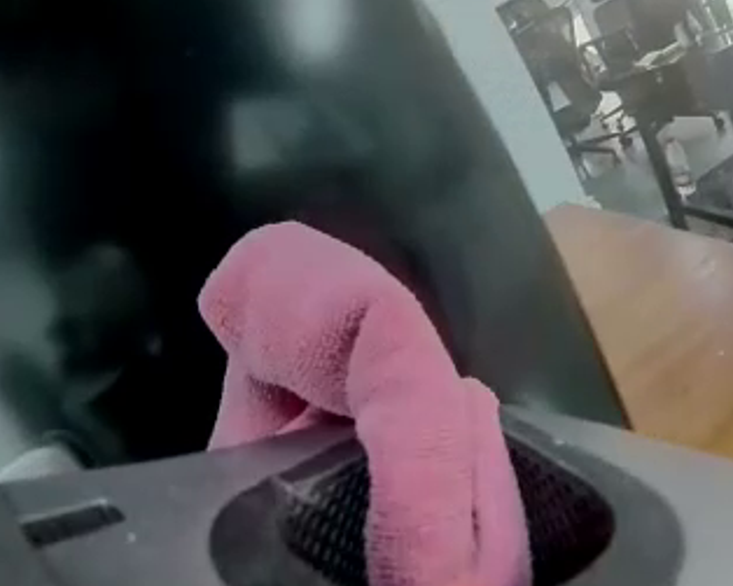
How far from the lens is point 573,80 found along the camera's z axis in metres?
1.525

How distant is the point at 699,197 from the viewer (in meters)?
0.878

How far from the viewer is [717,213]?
2.489ft

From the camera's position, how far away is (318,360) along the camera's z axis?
8.8 centimetres

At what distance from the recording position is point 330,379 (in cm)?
8.8

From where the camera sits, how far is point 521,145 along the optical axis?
83.1 cm

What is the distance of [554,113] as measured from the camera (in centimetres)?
166.1

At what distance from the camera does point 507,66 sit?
0.750m

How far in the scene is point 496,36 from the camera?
2.366 feet
